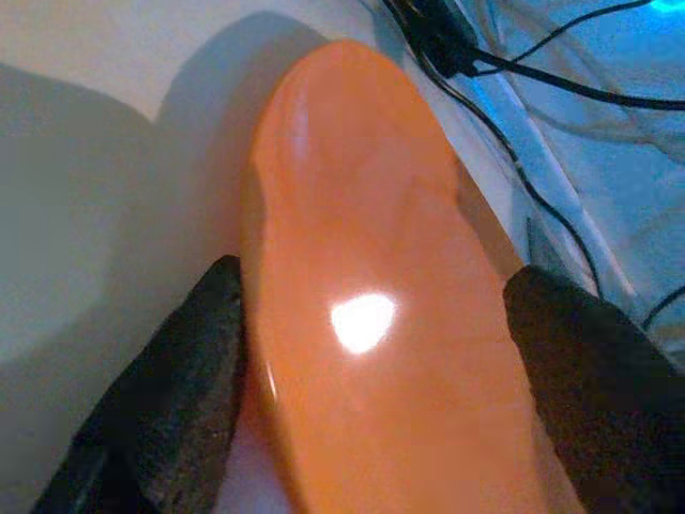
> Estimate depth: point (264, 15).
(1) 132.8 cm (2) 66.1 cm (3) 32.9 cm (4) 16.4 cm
(4)
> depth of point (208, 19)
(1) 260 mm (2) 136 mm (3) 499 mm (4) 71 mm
(2)
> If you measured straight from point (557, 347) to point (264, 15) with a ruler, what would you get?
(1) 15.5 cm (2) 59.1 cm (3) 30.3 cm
(1)
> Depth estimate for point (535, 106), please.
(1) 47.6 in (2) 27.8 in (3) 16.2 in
(3)
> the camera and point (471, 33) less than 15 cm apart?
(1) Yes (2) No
(2)
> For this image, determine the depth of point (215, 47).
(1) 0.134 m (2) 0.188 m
(1)
